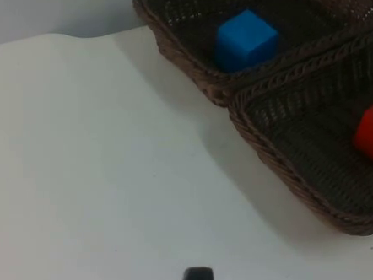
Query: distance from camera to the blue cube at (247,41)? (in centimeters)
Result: It's roughly 57.4 centimeters from the lens.
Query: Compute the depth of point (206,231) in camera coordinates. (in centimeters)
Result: Its depth is about 48.9 centimeters.
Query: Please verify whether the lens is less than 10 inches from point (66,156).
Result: no
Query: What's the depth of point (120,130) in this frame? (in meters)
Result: I'd say 0.572 meters.
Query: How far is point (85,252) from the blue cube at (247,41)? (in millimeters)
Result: Best guess: 284 millimeters.
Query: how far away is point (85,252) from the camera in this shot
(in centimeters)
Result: Maybe 47.2 centimeters.
